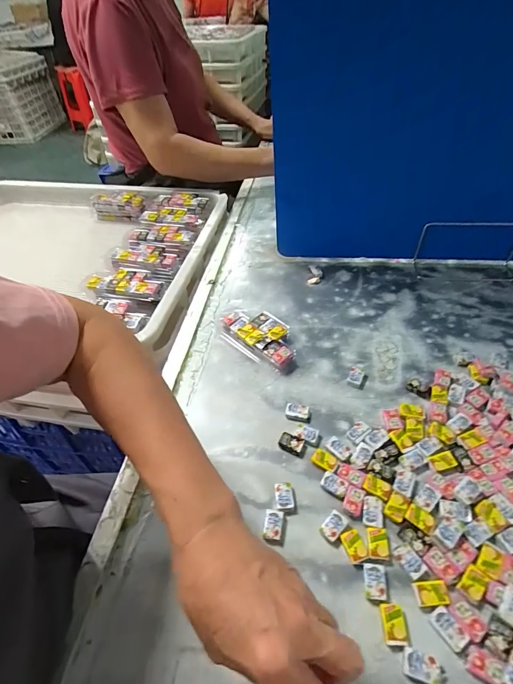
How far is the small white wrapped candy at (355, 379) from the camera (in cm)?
45.1
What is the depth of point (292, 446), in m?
0.393
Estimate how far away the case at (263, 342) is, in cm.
50.9
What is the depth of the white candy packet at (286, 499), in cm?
35.8
